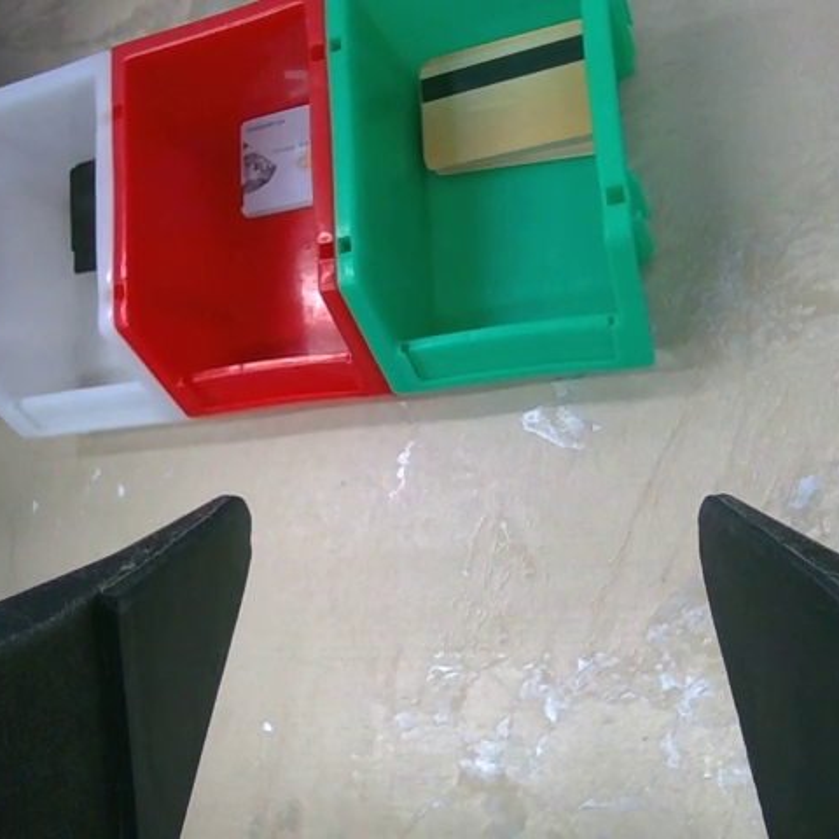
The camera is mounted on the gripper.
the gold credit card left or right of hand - Right.
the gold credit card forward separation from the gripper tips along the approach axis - 27.5 cm.
